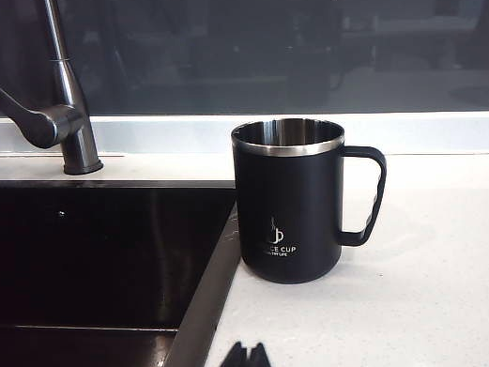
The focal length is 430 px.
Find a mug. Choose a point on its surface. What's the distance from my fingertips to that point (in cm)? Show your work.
Where the fingertips would meet: pixel (250, 361), depth ≈ 9.6 cm
Mug: pixel (288, 160), depth ≈ 28.2 cm
Ahead = object depth - fingertip depth = 28.2 - 9.6 = 18.6 cm
Right of the fingertips ≈ 0.8 cm
Down from the fingertips ≈ -6.0 cm
Total distance = sqrt(ahead^2 + right^2 + down^2) = sqrt(18.6^2 + 0.8^2 + (-6.0)^2) = 19.6 cm
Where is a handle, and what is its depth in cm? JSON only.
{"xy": [348, 238], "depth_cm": 33.0}
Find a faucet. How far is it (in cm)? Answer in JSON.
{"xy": [63, 123], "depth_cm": 50.4}
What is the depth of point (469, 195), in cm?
46.7
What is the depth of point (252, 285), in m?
0.322
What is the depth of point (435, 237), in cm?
38.3
